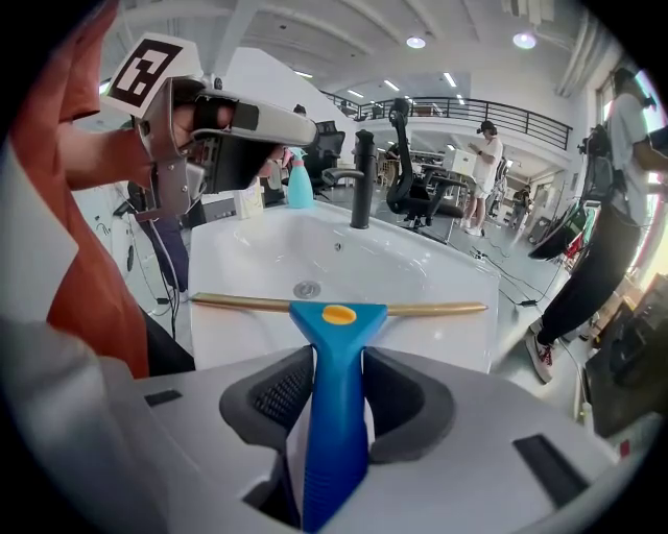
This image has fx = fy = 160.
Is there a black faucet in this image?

yes

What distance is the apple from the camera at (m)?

I don't see any apple in this image.

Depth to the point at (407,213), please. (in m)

1.144 metres, roughly.

